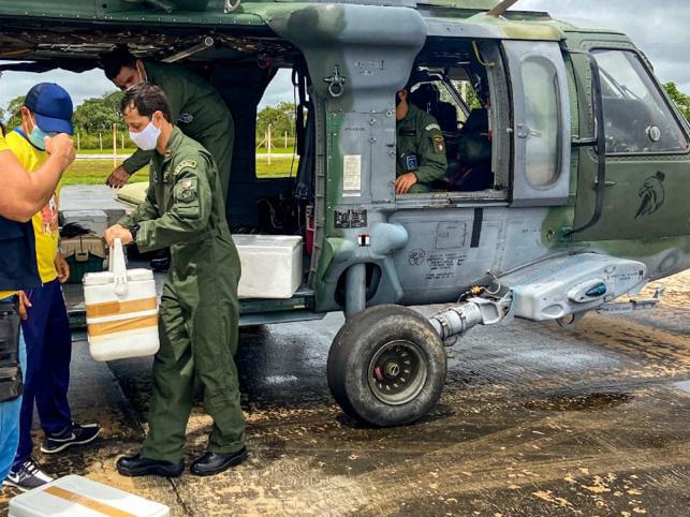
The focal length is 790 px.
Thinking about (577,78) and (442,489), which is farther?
(577,78)

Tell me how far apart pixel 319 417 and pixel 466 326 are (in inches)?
44.6

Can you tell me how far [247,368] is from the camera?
6.29m

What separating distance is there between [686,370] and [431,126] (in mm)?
2833

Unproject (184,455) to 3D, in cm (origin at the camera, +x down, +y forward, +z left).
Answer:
(108, 433, 88)

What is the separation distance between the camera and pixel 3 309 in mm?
2643

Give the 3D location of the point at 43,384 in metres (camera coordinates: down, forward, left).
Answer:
(0.70, 4.34, 1.68)

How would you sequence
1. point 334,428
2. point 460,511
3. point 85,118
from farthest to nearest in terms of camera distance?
point 85,118 > point 334,428 > point 460,511

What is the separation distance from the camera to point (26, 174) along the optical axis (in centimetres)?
253

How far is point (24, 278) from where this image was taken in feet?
8.90

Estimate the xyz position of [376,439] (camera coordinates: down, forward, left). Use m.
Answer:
(1.07, 4.76, -0.18)

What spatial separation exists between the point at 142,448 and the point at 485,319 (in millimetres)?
2424

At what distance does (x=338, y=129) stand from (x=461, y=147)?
141 cm

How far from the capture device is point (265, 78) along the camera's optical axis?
7.08 meters

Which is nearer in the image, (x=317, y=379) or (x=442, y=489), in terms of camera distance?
(x=442, y=489)

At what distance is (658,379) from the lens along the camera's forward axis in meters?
6.22

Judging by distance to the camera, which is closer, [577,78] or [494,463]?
[494,463]

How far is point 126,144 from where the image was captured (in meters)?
30.1

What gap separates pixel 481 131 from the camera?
6133 mm

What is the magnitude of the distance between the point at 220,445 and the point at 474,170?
9.61 feet

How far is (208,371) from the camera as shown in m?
4.08

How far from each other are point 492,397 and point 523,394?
25 centimetres

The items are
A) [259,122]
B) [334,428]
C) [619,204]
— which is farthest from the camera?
[259,122]
